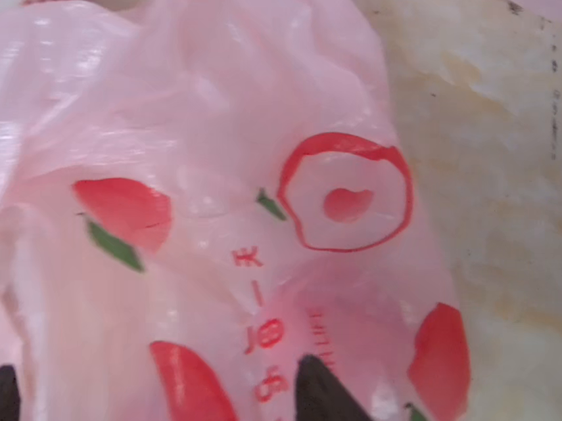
What is the depth value of point x=411, y=35? [millimetres] Answer in JSON.
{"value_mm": 322}

I'm checking: point x=442, y=127 further than 150 millimeters from the camera? Answer in JSON.
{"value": true}

How far from point x=514, y=173 is point x=534, y=337? [millimetres] Answer in JSON.
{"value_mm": 83}

i need the depth for point x=23, y=90
[millimetres] Answer in JSON.
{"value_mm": 154}

